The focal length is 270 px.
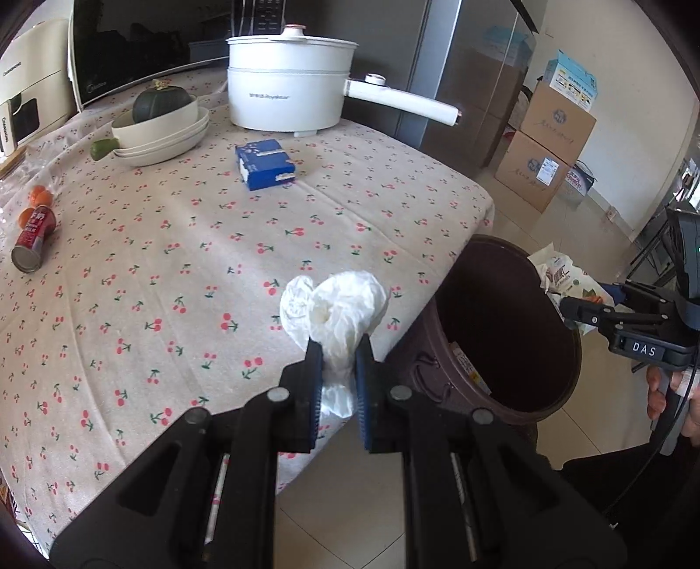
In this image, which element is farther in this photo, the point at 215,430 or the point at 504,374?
the point at 504,374

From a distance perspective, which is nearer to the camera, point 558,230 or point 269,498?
point 269,498

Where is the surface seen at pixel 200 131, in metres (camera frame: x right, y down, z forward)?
(-0.212, -0.220, 0.331)

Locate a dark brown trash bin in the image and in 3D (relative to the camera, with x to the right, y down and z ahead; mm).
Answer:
[507, 332], at (301, 102, 403)

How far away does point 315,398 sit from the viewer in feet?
0.26

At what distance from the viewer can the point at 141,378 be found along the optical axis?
0.487 ft

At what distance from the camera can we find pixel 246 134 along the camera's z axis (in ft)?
1.30

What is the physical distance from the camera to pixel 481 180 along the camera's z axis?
1.09m

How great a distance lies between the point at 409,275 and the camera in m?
0.23

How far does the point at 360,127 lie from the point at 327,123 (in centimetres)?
9.9

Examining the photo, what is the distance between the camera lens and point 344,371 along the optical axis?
0.11 meters

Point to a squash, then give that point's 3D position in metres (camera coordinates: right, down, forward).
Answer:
[159, 103], at (-0.262, -0.253, 0.268)

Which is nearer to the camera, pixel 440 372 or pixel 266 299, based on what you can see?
pixel 266 299

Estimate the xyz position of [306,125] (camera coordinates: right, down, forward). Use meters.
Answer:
(-0.053, -0.248, 0.394)

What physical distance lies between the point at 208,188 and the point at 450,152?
68.3 centimetres

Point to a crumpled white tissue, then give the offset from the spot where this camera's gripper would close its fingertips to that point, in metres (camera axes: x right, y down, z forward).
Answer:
(337, 306), offset (0.000, -0.021, -0.009)

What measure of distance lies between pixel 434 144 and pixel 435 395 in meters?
0.57

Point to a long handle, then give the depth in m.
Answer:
(402, 100), 0.382 m

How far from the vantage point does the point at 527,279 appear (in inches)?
13.61

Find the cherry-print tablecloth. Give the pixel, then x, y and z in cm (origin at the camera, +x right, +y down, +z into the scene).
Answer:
(197, 262), at (-12.9, -1.2, 22.1)

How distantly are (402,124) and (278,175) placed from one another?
408mm

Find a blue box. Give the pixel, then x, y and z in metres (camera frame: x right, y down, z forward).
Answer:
(264, 164), at (-0.085, -0.128, 0.285)

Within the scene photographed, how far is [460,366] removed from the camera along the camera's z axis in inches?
8.55
